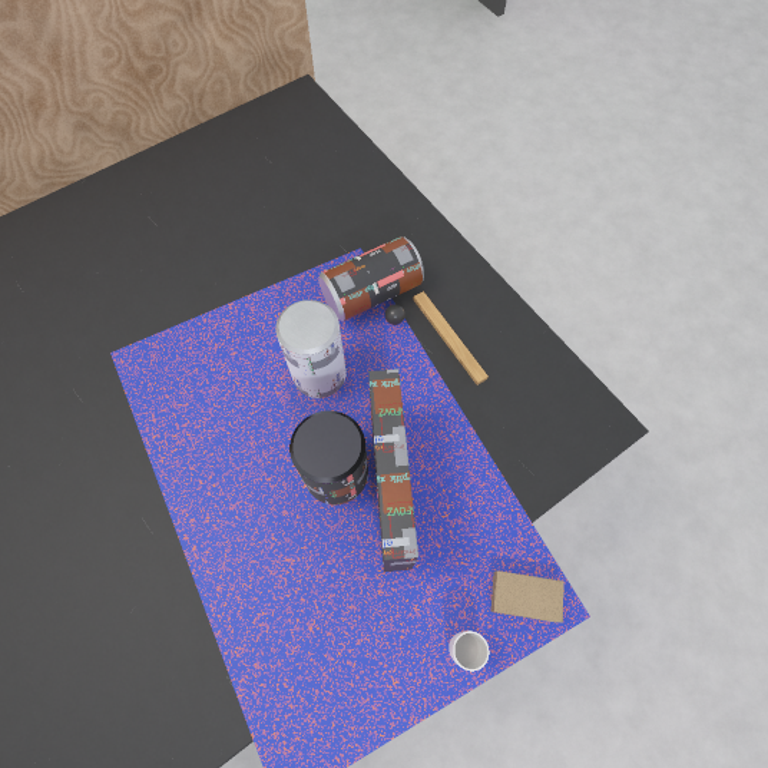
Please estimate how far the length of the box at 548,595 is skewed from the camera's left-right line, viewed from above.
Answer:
Around 9 degrees
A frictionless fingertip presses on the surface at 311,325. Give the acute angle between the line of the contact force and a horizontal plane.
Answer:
Around 90 degrees
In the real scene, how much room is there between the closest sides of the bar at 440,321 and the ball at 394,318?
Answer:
Around 2.5 centimetres
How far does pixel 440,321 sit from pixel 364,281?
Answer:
Around 11.3 centimetres
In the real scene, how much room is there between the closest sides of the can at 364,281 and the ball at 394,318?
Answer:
Around 0.8 centimetres
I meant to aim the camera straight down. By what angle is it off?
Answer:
Around 24 degrees
